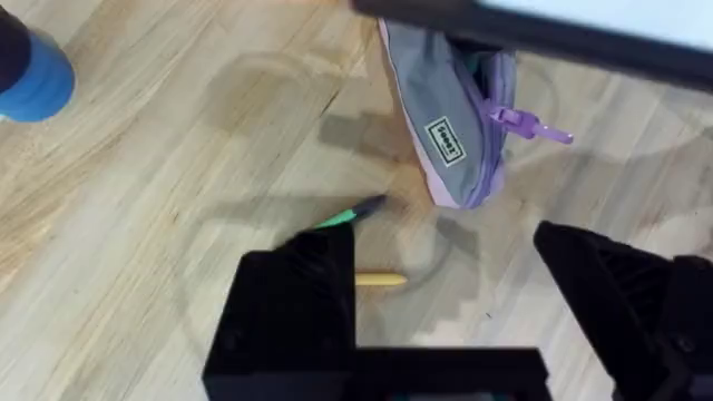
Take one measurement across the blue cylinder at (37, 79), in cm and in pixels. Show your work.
True span: about 7.3 cm
Endpoints: (37, 35), (37, 120)
Span in the image = 120 - 35 = 85 px
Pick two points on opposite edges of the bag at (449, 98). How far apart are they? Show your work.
True span: about 9.9 cm
Endpoints: (409, 127), (512, 55)
Span in the image = sqrt((512 - 409)^2 + (127 - 55)^2) = 126 px
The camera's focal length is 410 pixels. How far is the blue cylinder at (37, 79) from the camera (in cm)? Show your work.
Depth = focal length * true span / span in the image = 410 * 7.3 / 85 = 35.2 cm
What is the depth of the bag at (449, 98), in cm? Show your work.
Depth = focal length * true span / span in the image = 410 * 9.9 / 126 = 32.2 cm
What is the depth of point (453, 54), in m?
0.32
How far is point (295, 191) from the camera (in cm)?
37.6
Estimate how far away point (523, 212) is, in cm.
39.5
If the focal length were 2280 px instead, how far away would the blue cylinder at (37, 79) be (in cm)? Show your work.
Depth = focal length * true span / span in the image = 2280 * 7.3 / 85 = 195.8 cm
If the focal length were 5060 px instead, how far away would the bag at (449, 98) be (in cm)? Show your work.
Depth = focal length * true span / span in the image = 5060 * 9.9 / 126 = 397.6 cm
